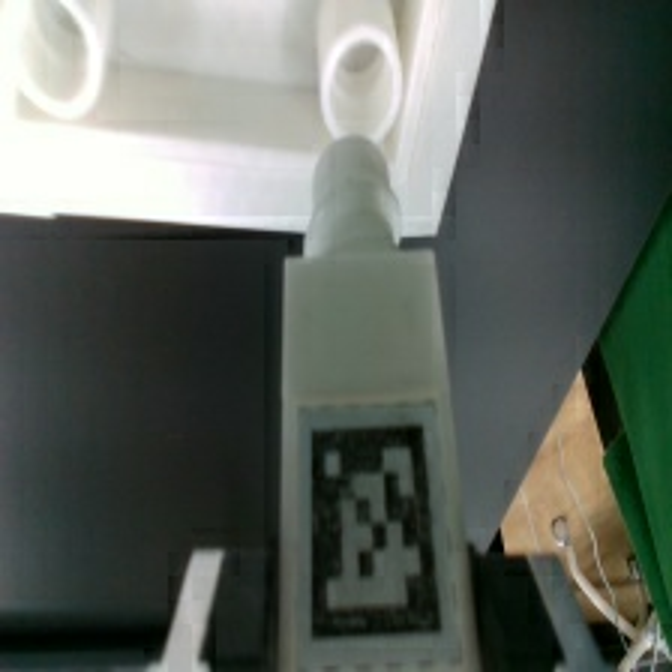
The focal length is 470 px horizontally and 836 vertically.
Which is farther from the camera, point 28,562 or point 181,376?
point 28,562

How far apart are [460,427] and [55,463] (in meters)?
0.300

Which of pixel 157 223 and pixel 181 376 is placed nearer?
pixel 157 223

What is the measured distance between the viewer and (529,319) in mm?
318

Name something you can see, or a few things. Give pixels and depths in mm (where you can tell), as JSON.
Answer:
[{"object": "tabletop", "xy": [211, 106], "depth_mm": 211}, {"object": "round socket", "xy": [361, 73], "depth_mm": 207}, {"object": "leg", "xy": [367, 391]}]

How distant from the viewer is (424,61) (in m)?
0.192

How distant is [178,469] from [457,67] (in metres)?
0.267

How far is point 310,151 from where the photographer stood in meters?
0.210

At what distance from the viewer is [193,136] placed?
0.202 metres

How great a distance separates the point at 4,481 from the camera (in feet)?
1.137

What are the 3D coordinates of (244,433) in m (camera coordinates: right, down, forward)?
(-0.071, 0.042, 0.346)

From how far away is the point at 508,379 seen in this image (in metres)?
0.347

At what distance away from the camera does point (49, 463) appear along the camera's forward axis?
0.341 metres

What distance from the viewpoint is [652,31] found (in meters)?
0.228

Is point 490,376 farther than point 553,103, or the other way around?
point 490,376

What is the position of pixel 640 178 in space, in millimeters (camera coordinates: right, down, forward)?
(170, -49, 270)

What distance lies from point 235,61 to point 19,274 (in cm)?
14.5

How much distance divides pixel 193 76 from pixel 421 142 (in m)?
0.104
